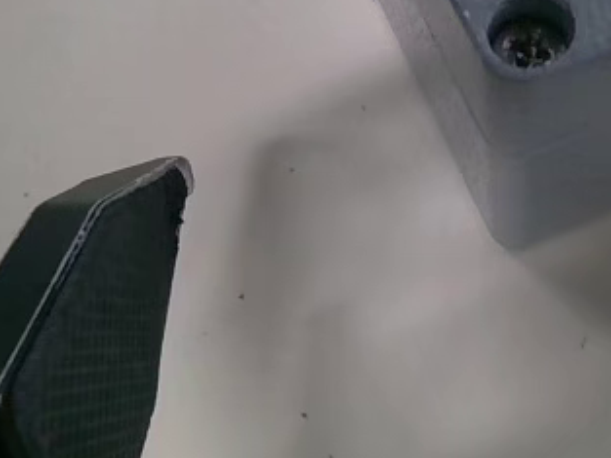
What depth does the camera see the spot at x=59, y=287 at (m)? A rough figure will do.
0.07

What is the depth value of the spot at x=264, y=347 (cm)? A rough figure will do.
12

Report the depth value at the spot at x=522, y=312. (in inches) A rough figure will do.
5

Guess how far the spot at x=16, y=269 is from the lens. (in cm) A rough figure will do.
7

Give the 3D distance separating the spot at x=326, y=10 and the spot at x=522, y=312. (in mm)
64

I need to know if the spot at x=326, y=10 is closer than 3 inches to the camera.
No.

